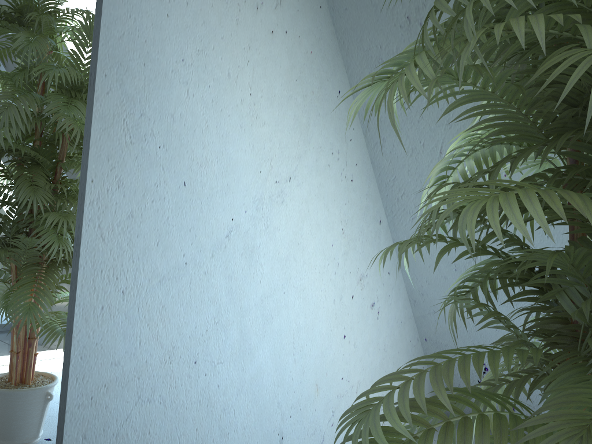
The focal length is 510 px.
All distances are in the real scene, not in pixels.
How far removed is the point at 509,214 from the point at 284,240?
4.19 feet

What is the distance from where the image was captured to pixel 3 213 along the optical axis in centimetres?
109

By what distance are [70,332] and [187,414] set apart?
46 cm

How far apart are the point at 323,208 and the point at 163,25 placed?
2.90 feet

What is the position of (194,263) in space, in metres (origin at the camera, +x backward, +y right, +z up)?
(-1.48, -0.29, -0.12)

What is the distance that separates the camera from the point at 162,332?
1.40m

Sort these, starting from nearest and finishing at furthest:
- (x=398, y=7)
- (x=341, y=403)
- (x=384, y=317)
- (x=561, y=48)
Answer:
(x=561, y=48) < (x=398, y=7) < (x=341, y=403) < (x=384, y=317)

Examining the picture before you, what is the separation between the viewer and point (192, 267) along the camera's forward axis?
1.47 metres

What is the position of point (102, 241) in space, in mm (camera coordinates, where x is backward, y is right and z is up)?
(-1253, -473, -47)

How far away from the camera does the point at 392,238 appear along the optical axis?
7.81 feet

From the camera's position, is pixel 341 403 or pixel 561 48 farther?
pixel 341 403

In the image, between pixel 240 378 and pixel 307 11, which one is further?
pixel 307 11

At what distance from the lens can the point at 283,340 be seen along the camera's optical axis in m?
1.81

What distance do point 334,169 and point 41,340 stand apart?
47.4 inches

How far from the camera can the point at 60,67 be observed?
117 centimetres

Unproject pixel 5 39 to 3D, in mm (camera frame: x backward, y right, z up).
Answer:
(-1078, -611, 385)

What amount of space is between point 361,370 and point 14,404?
56.7 inches

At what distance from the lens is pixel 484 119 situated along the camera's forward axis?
90 cm

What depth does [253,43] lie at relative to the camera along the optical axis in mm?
1624

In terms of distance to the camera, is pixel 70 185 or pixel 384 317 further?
pixel 384 317

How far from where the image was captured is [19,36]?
110cm

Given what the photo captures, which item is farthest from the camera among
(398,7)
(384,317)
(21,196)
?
(384,317)

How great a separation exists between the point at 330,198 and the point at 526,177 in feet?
3.83
